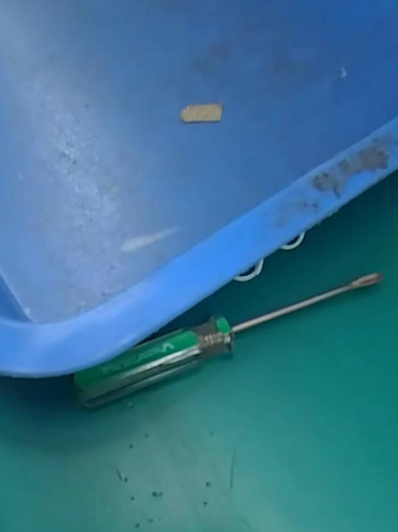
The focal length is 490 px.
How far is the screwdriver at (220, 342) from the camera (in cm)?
17.3
